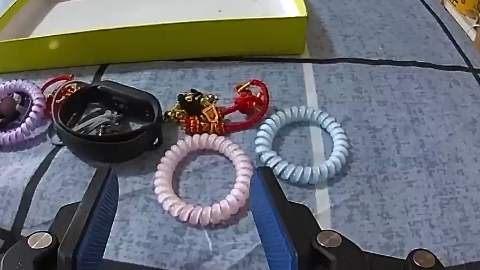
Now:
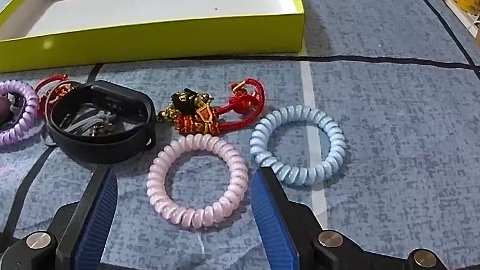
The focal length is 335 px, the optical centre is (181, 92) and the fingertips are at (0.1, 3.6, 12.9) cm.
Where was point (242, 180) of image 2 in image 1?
[248, 179]
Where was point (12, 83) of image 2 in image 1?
[18, 82]
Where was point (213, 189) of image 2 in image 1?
[219, 187]
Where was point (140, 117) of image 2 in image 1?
[147, 117]
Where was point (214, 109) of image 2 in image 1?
[220, 109]
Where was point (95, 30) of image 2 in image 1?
[100, 31]
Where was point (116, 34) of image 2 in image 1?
[121, 36]
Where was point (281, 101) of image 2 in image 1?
[285, 102]
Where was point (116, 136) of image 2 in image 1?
[123, 136]
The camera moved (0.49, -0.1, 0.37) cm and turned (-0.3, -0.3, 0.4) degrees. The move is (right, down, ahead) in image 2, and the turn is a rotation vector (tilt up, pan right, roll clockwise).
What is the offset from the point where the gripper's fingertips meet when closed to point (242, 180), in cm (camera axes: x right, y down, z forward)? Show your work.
Match in image 1: (248, 179)
Lens distortion: small
With the camera's turn undone = (248, 179) rotated by (0.3, 0.3, -0.4) degrees = (250, 177)
Parallax in x = 250 - 242 = 8 px, too small to triangulate
Depth by eye ≈ 15.7 cm
Right of the camera ≈ 3.0 cm
Down from the camera ≈ 4.3 cm
From the fingertips = (right, down, depth) - fingertips = (3.0, 4.3, 15.7) - (0.1, 3.6, 12.9) = (2.9, 0.7, 2.8) cm
Would the fingertips close on that exact spot? no
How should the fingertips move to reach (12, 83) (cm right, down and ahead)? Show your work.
Match in image 1: (18, 82)
Lens distortion: too large to triangulate
Depth by eye ≈ 21.9 cm
Right of the camera ≈ -12.2 cm
Down from the camera ≈ -0.6 cm
From the fingertips = (right, down, depth) - fingertips = (-12.2, -0.6, 21.9) - (0.1, 3.6, 12.9) = (-12.3, -4.2, 9.0) cm
Would the fingertips close on that exact spot? no
